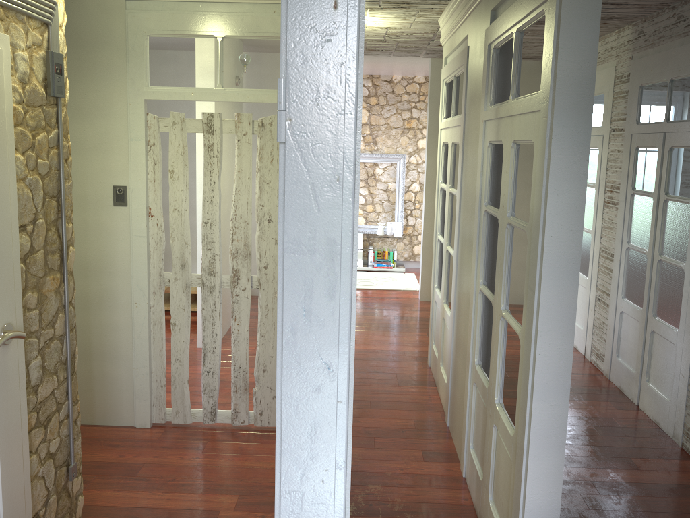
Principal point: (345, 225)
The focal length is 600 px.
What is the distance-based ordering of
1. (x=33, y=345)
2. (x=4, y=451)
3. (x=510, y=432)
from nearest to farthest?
(x=4, y=451), (x=33, y=345), (x=510, y=432)

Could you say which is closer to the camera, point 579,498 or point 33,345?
point 33,345

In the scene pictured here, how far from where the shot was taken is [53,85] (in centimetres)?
242

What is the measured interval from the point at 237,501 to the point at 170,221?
1.75 m

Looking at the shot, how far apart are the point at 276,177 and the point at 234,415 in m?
1.65

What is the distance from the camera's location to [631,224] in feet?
15.8

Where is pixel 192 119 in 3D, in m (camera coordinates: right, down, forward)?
(-0.98, -0.68, 3.82)

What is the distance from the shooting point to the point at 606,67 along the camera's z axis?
5407 millimetres

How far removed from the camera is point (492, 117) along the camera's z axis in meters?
3.05

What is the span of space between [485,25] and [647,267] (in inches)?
93.4

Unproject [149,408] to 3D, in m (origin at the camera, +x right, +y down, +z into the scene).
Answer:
(-1.32, 1.23, 4.02)

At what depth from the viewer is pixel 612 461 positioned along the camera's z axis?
3.76m

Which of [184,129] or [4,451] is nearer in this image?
[4,451]

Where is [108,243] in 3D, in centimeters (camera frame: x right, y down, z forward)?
(-154, 12, 389)

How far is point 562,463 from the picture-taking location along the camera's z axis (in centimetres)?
228

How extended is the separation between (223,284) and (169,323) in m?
2.69

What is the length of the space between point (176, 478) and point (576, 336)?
4092mm

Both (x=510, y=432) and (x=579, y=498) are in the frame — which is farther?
(x=579, y=498)

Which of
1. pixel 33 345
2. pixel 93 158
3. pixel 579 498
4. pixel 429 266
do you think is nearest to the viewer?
pixel 33 345

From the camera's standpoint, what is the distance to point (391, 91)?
9.18 meters

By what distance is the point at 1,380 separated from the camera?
212 centimetres

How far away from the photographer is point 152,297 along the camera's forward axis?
13.0 feet

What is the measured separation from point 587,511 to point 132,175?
3310 mm
